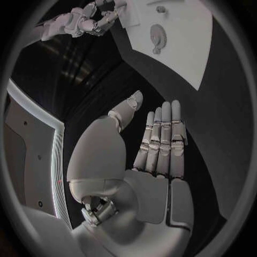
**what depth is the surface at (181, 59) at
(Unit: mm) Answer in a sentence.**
In camera coordinates, the surface at (181, 59) has a depth of 127 millimetres.

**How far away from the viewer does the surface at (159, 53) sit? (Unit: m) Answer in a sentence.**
Along the camera's viewing axis, the surface at (159, 53) is 0.185 metres out.

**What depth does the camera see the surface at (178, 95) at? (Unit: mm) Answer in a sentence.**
The depth of the surface at (178, 95) is 231 millimetres.

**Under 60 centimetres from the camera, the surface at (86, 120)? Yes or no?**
No

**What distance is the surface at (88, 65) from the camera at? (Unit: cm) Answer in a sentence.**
The depth of the surface at (88, 65) is 105.9 centimetres.

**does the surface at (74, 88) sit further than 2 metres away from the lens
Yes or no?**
No

